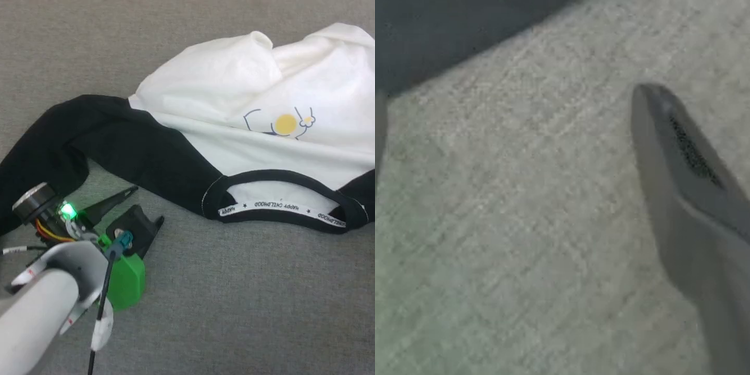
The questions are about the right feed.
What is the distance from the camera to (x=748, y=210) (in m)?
0.083

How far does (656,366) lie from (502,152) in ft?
0.131

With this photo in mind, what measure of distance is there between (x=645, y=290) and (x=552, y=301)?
0.57 inches

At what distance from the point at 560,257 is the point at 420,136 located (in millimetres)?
32

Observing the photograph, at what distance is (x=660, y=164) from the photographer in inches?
3.59

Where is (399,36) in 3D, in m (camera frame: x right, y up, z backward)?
(-0.029, 0.027, -0.108)

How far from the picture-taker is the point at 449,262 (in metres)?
0.108

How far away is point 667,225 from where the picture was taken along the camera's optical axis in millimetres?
89

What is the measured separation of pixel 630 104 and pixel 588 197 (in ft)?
0.053

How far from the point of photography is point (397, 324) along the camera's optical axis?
0.110 meters

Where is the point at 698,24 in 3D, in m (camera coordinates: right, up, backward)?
(0.022, 0.026, -0.101)

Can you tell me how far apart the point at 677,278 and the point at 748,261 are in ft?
0.050

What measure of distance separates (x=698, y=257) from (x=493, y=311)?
3.8 cm

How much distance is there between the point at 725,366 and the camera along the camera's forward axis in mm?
78

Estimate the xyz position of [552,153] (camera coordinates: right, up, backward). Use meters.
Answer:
(-0.002, 0.006, -0.105)

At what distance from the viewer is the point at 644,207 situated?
102mm

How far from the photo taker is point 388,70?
0.358 ft

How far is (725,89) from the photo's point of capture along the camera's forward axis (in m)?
0.100
